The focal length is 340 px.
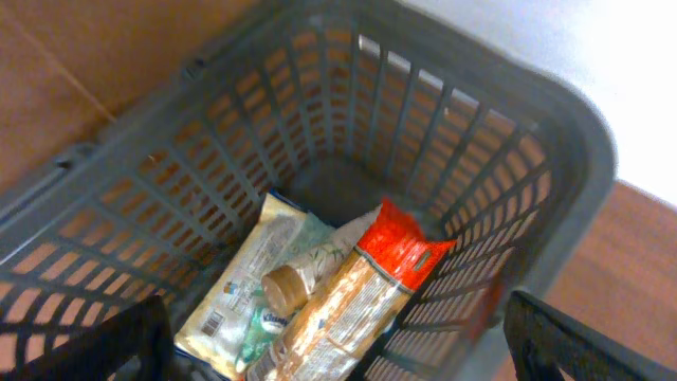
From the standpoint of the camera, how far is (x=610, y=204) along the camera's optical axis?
51.2 cm

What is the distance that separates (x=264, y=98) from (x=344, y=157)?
186 millimetres

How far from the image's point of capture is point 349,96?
0.377 m

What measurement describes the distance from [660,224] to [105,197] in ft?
2.264

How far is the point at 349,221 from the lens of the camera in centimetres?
47.1

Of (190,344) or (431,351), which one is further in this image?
(190,344)

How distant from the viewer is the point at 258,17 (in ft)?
0.924

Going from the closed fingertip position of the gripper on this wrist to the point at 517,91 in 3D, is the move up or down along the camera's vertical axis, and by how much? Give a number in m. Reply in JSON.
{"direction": "up", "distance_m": 0.109}

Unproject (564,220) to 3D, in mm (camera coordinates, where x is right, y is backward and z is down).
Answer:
(136, -207, 18)

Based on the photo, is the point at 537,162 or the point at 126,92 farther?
the point at 126,92

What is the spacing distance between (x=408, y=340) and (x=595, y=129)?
228 millimetres

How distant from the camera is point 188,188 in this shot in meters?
0.325

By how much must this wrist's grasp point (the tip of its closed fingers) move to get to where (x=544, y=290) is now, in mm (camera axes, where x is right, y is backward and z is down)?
(115, -96, 22)

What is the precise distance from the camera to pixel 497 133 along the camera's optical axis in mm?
292

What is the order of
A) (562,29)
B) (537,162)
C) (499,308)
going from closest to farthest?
(499,308)
(537,162)
(562,29)

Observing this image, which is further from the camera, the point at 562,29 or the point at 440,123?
the point at 562,29

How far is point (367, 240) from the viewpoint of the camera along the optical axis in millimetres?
331

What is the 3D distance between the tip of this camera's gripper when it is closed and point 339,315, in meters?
0.238

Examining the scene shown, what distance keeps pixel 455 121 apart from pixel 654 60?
27.4 cm

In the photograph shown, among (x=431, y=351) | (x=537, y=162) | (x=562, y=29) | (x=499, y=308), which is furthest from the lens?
(x=562, y=29)

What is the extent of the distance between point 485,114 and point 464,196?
11.7 centimetres

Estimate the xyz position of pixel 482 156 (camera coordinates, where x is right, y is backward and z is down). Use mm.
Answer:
(135, -323, -33)

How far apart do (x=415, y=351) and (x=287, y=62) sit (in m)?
0.277

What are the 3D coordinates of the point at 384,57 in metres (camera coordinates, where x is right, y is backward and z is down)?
(0.040, -0.307, -0.120)

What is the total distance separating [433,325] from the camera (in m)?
0.286

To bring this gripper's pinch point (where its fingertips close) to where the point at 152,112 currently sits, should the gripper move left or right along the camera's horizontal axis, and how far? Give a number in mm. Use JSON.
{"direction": "left", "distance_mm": 140}

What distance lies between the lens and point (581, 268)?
0.473 metres
